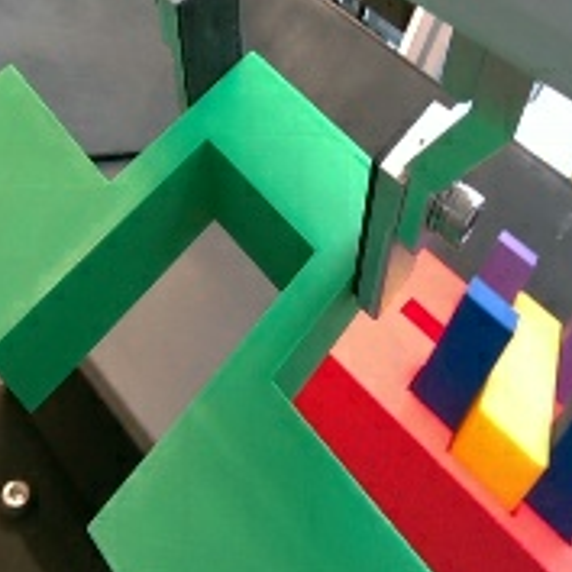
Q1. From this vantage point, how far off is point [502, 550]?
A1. approximately 25.6 cm

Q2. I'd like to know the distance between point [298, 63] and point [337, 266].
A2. approximately 50.8 cm

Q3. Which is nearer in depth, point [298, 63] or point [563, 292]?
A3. point [563, 292]

